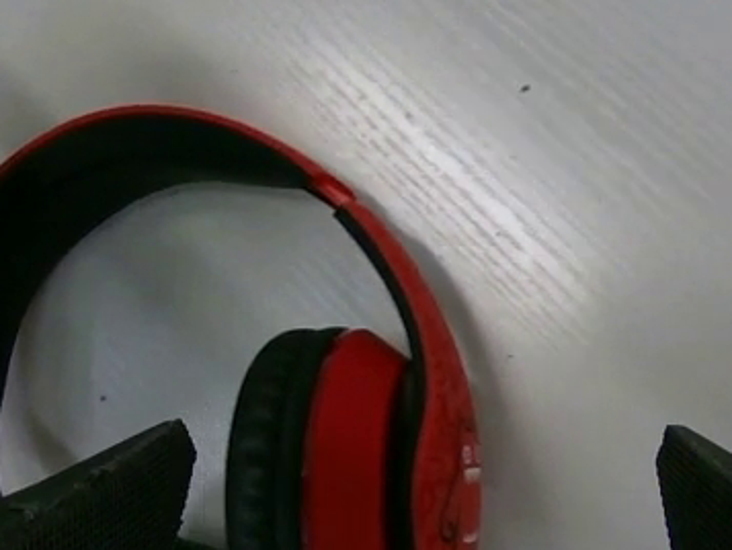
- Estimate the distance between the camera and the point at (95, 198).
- roughly 28.2cm
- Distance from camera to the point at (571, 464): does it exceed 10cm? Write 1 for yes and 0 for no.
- 1
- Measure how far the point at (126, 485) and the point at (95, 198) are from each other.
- roughly 17.7cm
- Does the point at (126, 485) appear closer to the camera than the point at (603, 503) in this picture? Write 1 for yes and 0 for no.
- 1
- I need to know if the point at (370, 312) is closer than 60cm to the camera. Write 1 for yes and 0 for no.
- 1
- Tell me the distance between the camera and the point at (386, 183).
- roughly 26.7cm
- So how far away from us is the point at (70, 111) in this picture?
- roughly 30.5cm
